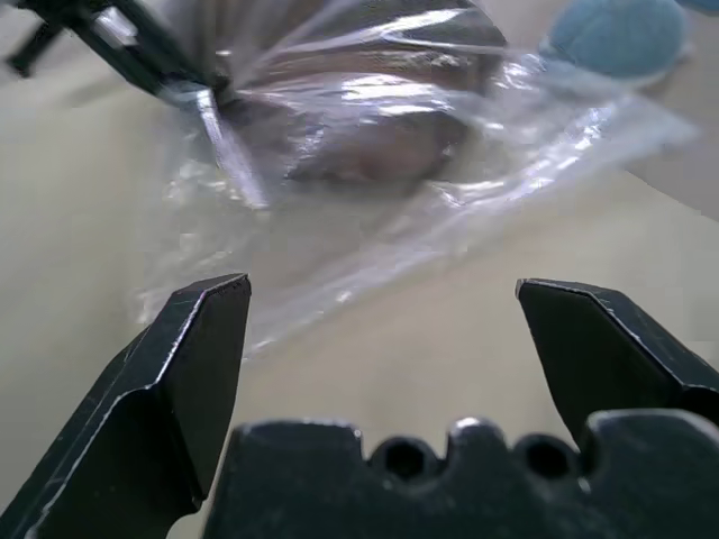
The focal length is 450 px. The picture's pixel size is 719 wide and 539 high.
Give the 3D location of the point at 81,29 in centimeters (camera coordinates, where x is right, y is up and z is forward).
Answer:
(-13.0, 11.4, 20.9)

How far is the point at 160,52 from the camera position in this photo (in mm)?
220

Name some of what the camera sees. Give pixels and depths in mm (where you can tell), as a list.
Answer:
- bag (372, 168): 223 mm
- cap (361, 146)

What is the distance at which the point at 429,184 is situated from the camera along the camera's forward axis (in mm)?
223

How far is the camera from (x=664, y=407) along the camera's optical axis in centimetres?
6.0

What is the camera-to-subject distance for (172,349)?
6.3 cm

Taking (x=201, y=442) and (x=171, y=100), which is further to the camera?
(x=171, y=100)

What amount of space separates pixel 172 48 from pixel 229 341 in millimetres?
196

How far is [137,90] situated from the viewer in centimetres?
24.3

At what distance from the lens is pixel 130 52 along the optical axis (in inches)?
8.59

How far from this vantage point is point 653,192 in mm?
241

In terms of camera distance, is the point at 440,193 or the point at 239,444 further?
the point at 440,193

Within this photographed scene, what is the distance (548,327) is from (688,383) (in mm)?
33

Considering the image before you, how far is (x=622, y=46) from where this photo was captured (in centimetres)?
27.5

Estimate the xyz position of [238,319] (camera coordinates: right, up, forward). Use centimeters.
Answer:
(-2.4, -1.1, 9.2)
